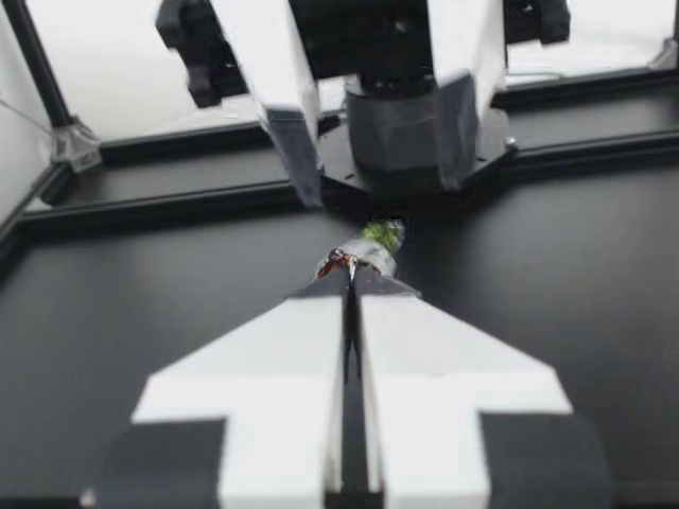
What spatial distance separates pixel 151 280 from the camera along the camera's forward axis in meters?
0.59

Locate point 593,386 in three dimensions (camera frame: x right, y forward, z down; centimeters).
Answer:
(14.0, 40.6, 8.1)

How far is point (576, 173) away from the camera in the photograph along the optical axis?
61.5cm

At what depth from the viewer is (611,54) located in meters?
0.80

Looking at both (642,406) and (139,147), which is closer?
(642,406)

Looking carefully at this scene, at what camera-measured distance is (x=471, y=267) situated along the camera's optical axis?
52.6 cm

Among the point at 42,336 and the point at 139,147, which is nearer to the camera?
the point at 42,336

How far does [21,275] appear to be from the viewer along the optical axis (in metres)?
0.64

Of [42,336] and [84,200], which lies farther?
[84,200]

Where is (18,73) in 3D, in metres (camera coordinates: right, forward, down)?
(-0.390, 0.771, -0.203)

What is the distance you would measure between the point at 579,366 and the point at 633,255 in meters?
0.13

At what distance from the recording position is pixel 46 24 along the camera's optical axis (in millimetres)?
790

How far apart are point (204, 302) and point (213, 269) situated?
0.152ft

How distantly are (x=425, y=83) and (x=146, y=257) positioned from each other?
0.981 feet

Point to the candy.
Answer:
[370, 247]

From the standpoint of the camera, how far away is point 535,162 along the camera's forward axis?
0.63m

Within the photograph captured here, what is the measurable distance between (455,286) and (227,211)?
0.27 metres

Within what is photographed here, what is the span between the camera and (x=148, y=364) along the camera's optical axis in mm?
497
